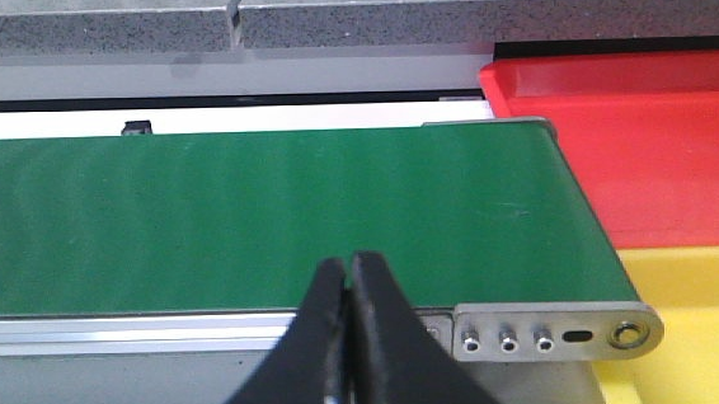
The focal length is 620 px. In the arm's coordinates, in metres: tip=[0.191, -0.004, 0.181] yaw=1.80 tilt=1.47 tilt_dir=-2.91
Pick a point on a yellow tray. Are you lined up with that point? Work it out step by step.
Yellow tray: at (680, 399)
Where the gripper would land if lowered vertically: below the image
Gap right in the image ≈ 0.143 m
Gap up in the image ≈ 0.114 m
Image right, in the arm's axes = (cos(yaw), sin(yaw)) = (cos(1.80), sin(1.80)) = (-0.227, 0.974)
Image up, in the arm's axes = (-sin(yaw), cos(yaw)) = (-0.974, -0.227)
Move = gap right × image right + gap up × image up = 0.143 × (-0.227, 0.974) + 0.114 × (-0.974, -0.227) = (-0.143, 0.113) m
New position = tip + move = (0.191, -0.004) + (-0.143, 0.113) = (0.048, 0.109) m
Distance to move = √((-0.143)² + 0.113²) = 0.182 m
Lined up (within 0.02 m)? 0.182 ≥ 0.02, so no
